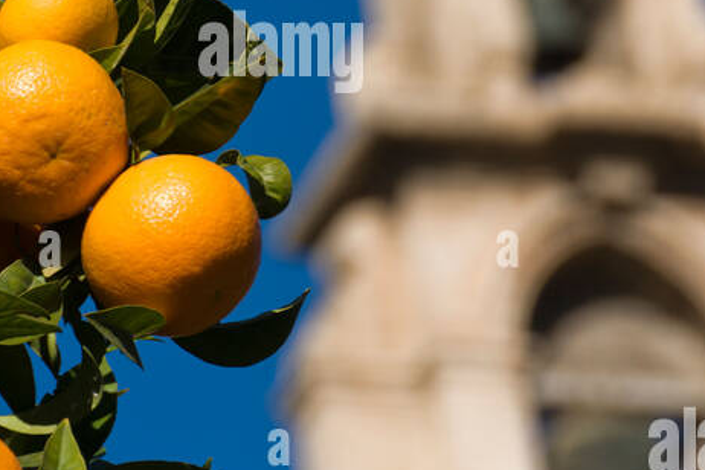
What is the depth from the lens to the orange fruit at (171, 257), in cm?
236.5
